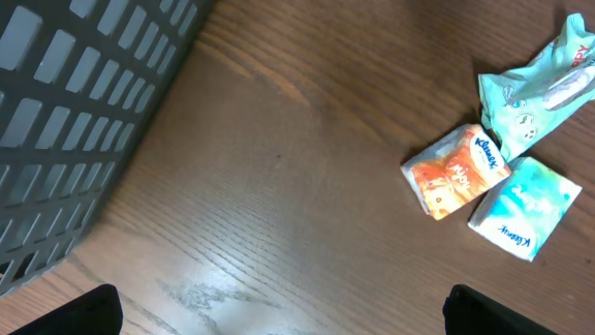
<question>Fingertips to the teal Kleenex pack seen at 523,207: how far? Roughly is fine.</question>
<answer>About 27 cm.</answer>
<question>Determine the left-right offset of the orange packet from the fingertips. Roughly is fine.</question>
<answer>15 cm to the right.</answer>
<question>distance from camera to the orange packet? Roughly is fine.</question>
<answer>About 27 cm.</answer>
